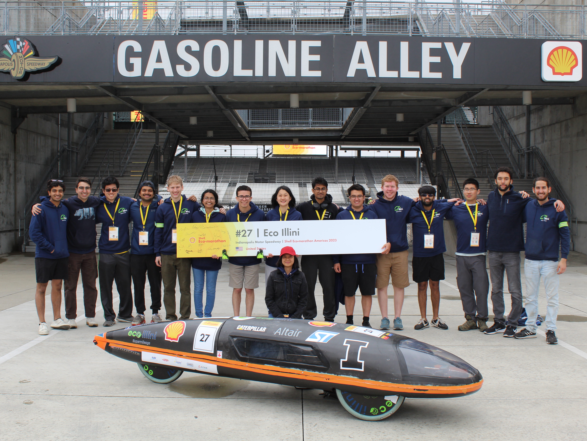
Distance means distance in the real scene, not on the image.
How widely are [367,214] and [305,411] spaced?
2909mm

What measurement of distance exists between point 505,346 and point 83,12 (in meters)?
16.8

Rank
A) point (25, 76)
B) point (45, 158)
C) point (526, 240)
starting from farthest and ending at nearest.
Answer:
1. point (45, 158)
2. point (25, 76)
3. point (526, 240)

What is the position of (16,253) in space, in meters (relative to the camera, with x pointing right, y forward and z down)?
(-8.72, 14.96, 1.04)

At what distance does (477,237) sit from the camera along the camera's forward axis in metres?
5.95

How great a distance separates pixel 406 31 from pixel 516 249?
7854 mm

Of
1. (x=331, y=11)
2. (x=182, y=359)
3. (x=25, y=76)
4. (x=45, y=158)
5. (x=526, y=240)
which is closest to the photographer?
(x=182, y=359)

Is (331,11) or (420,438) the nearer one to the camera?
(420,438)

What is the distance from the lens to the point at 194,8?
11466 mm

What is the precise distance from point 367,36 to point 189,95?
520 cm

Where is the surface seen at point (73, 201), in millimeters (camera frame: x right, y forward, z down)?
(-2870, 6181, -247)

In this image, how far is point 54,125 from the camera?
17.9m

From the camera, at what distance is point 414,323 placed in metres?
6.60

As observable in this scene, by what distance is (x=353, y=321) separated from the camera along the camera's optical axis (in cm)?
654

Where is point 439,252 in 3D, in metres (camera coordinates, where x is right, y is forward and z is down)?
(1.85, 6.00, 0.41)

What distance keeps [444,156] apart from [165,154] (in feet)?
36.3

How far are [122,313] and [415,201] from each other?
4.19 meters

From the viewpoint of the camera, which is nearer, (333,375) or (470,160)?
(333,375)

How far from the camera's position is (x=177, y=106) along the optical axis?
14.3 m

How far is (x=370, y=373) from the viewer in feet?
11.1

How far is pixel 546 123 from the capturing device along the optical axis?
1647 centimetres

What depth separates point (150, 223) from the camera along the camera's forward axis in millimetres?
6274

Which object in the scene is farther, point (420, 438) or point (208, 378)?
point (208, 378)
